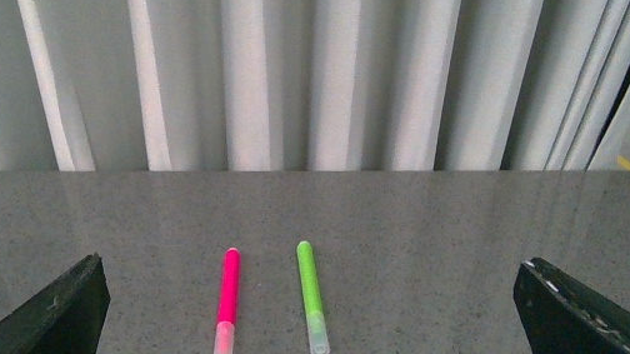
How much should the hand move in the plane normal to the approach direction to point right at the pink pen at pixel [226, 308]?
Shift 4.0cm left and 26.2cm down.

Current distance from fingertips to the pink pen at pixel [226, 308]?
The pink pen at pixel [226, 308] is 35.5cm away.

